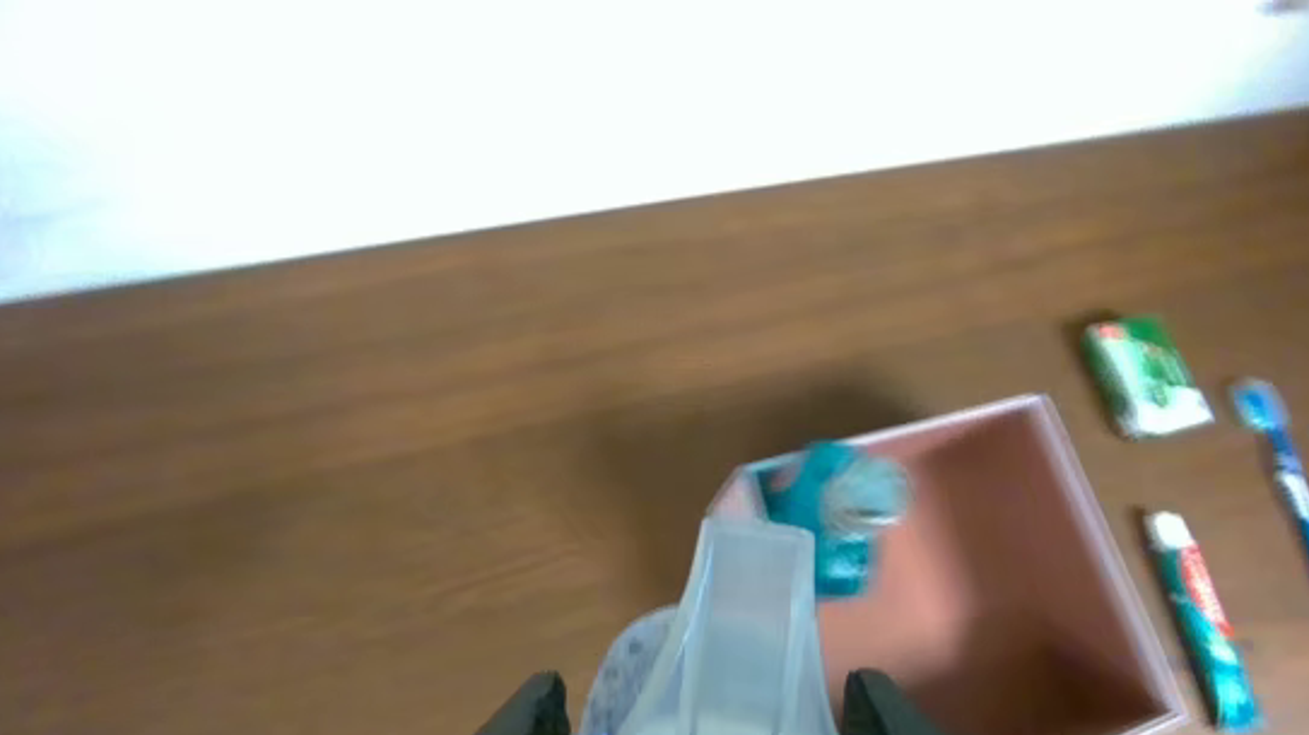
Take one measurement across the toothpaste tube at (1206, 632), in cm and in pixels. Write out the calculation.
Actual size ≈ 14.6 cm
Opposite edges: (1164, 514), (1241, 730)
Size in the image = √((1241 − 1164)² + (730 − 514)²) = 229 px
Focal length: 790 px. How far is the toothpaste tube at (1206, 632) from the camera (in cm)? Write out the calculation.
Depth = focal length × actual size / size in the image = 790 × 14.6 / 229 = 50.4 cm
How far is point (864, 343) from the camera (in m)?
0.57
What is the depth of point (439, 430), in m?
0.49
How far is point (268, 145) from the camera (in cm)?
42.8
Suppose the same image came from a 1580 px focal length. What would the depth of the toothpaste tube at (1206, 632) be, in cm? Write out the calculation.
Depth = focal length × actual size / size in the image = 1580 × 14.6 / 229 = 100.7 cm
